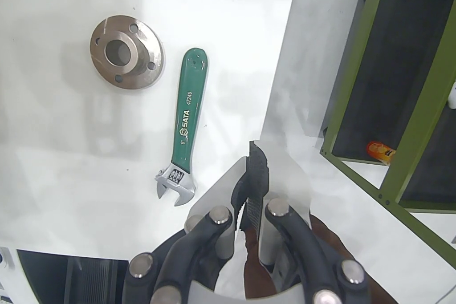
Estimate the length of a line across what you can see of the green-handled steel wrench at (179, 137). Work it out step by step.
Physical size ~ 13.5 cm
Edge pixels: (174, 190), (189, 49)
Size in pixels = sqrt((189 - 174)**2 + (190 - 49)**2) = 142 px
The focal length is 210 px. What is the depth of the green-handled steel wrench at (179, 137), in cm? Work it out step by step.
Distance from the camera = focal length * physical size / size in pixels = 210 * 13.5 / 142 = 20.0 cm
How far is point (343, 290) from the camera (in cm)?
6.2
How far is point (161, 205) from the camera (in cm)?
24.1
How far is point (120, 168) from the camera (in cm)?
21.7
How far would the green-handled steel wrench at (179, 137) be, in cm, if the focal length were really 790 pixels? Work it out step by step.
Distance from the camera = focal length * physical size / size in pixels = 790 * 13.5 / 142 = 75.1 cm
